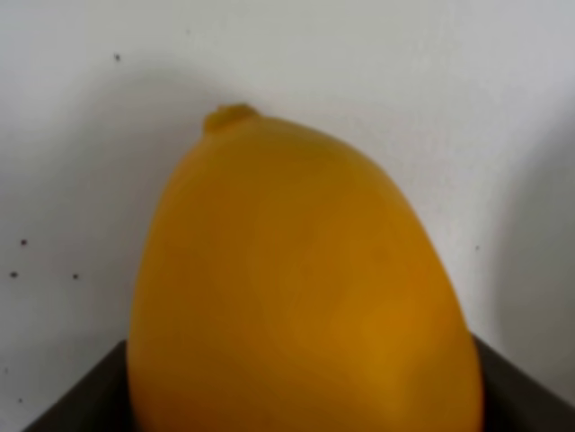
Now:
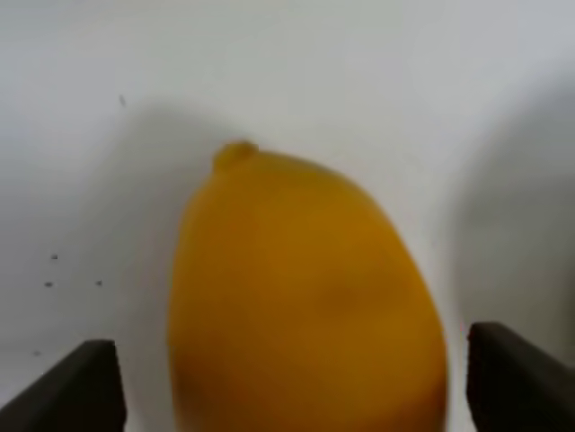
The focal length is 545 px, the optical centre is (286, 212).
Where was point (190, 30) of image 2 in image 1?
out of view
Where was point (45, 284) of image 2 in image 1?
[14, 275]
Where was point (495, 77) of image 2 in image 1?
out of view
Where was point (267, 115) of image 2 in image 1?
[300, 84]
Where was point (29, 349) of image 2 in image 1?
out of view
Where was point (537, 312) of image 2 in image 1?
out of view
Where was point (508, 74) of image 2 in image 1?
out of view
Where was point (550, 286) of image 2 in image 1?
out of view
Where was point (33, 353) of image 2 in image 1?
out of view
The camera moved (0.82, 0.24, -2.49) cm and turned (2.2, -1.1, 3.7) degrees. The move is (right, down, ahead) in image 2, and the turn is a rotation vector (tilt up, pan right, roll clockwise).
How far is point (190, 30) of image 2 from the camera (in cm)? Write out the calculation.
Same point in image 1: out of view, so can't triangulate
Depth by eye ~ 13.3 cm
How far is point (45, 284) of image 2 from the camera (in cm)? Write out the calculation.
Same point in image 1: (14, 275)
Lens distortion: small
Without the rotation = (14, 275) rotated by (-2.2, 1.1, -3.7) degrees = (31, 313)
Parallax in y = 313 - 284 = 29 px
Pixels from centre = 313 - 212 = 101 px
Depth = (focal length * move down - pixels from centre * move ahead) / parallax = (545 * 0.24 - 101 * (-2.49)) / 29 = (130.8 - (-251.49)) / 29 = 382.29 / 29 = 13.2 cm
